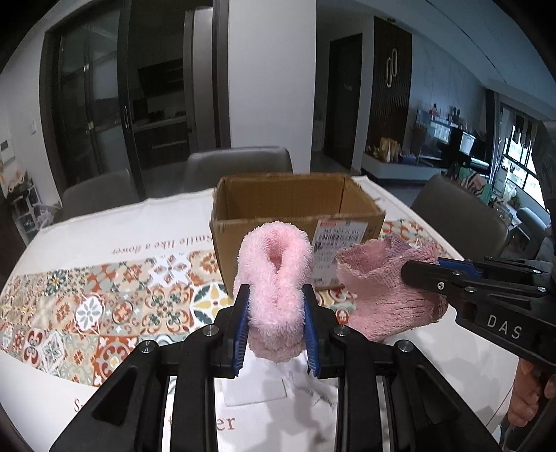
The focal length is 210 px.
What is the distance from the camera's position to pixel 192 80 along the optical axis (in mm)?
1167

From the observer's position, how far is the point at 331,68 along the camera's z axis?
2582 millimetres

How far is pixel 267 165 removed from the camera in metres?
0.700

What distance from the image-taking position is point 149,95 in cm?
243.1

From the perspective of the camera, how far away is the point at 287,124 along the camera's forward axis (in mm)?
1332

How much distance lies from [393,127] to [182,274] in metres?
2.949

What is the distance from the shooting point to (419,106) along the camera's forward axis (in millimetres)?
2077

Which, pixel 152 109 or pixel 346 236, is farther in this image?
pixel 152 109

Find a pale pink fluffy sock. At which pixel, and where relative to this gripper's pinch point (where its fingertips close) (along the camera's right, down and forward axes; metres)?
[275,278], offset (0.000, -0.012, -0.015)

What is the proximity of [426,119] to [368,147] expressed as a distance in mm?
1139

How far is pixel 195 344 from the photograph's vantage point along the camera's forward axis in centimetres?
6.7

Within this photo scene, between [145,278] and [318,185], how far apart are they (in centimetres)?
38.0

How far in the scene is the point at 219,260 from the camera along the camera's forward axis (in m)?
0.281

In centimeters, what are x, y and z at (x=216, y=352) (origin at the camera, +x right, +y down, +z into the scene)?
(-2.2, 4.2, 6.8)

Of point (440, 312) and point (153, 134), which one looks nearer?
point (440, 312)

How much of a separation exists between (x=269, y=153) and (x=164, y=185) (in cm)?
218.5

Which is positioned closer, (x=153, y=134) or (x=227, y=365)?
(x=227, y=365)

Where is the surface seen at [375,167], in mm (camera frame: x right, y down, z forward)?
(1168, -800, 2206)
